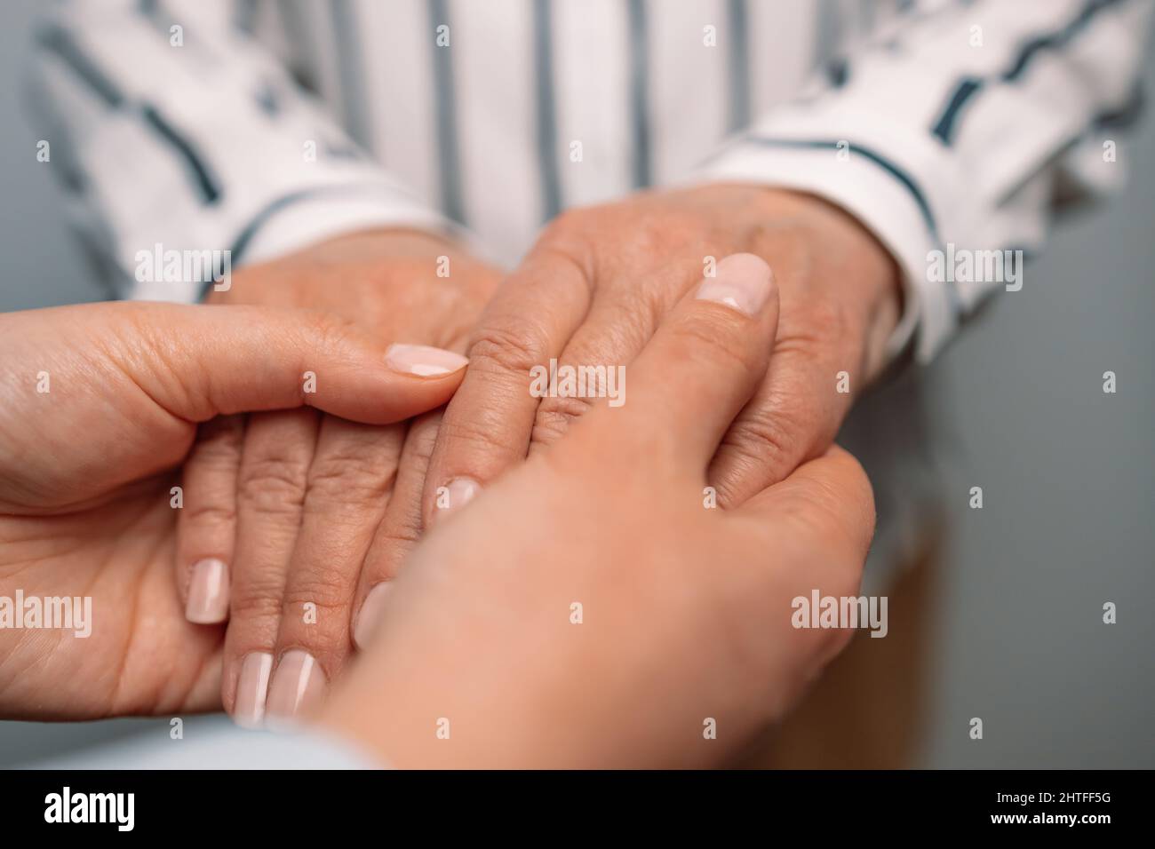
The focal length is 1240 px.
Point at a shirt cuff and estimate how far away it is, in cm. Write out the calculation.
Pixel: (866, 203)
Edges: (767, 131), (957, 307)
Size in pixels = √((957 − 767)² + (307 − 131)²) = 259 px
Actual size ≈ 8.0 cm
Distance from the camera = focal length × actual size / size in pixels = 1240 × 8.0 / 259 = 38.3 cm
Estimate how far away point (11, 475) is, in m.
0.34
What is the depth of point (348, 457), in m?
0.35
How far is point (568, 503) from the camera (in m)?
0.27
